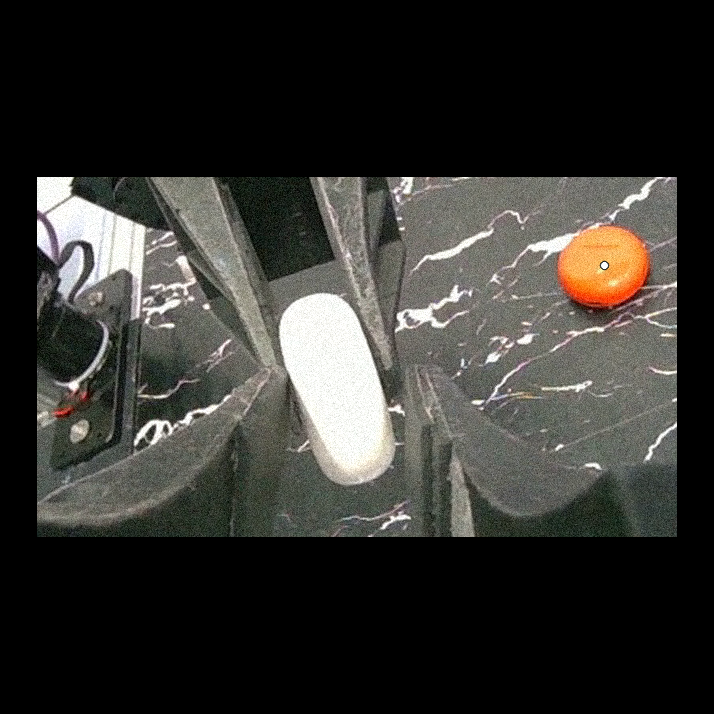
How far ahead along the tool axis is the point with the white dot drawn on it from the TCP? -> Approximately 153 mm
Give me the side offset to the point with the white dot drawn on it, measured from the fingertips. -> Right: 135 mm
